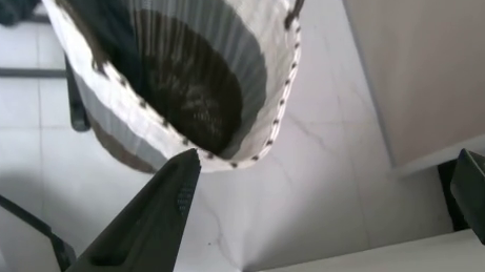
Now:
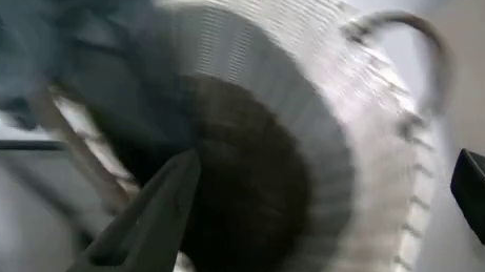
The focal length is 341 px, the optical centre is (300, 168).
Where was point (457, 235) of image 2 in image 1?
[376, 149]
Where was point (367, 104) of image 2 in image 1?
[267, 13]
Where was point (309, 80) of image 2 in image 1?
[228, 4]
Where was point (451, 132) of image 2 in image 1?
[370, 67]
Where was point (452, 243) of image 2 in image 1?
[373, 154]
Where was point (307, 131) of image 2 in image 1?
[234, 51]
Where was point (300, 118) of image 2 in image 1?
[227, 40]
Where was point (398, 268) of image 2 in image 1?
[282, 107]
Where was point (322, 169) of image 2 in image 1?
[248, 80]
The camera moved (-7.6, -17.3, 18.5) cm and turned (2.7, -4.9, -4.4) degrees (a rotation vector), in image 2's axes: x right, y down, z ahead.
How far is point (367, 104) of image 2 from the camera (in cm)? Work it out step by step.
Same point in image 1: (267, 13)
Lens distortion: small
With the camera's turn undone = (267, 13) rotated by (-2.7, 4.9, 4.4) degrees = (308, 32)
Shift in y = 32 − 104 = -72 px
Pixels from centre = 32 − 168 = -136 px
Depth = (focal length × move down − pixels from centre × move ahead) / shift = (341 × (-17.3) − (-136) × 18.5) / (-72) = (-5899.3 − (-2516)) / (-72) = -3383.3 / (-72) = 47.0 cm
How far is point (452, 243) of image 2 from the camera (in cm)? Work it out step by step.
Same point in image 1: (373, 154)
Lens distortion: small
With the camera's turn undone = (373, 154) rotated by (-2.7, 4.9, 4.4) degrees = (404, 177)
Shift in y = 177 − 243 = -66 px
Pixels from centre = 177 − 168 = 9 px
Depth = (focal length × move down − pixels from centre × move ahead) / shift = (341 × (-17.3) − 9 × 18.5) / (-66) = (-5899.3 − 166.5) / (-66) = -6065.8 / (-66) = 91.9 cm
